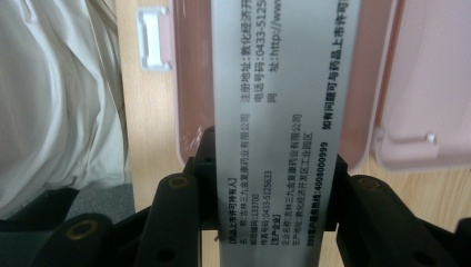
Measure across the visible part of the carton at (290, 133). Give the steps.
Physical size: about 3.3 cm
Endpoints: (216, 133), (339, 133)
Size in the image = 339 - 216 = 123 px
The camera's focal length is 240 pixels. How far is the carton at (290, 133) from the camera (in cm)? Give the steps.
Depth = focal length * physical size / size in the image = 240 * 3.3 / 123 = 6.4 cm
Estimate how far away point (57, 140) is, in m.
0.31
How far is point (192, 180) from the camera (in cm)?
7.6
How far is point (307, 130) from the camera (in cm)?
6.5
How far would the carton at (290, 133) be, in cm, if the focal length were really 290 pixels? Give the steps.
Depth = focal length * physical size / size in the image = 290 * 3.3 / 123 = 7.8 cm
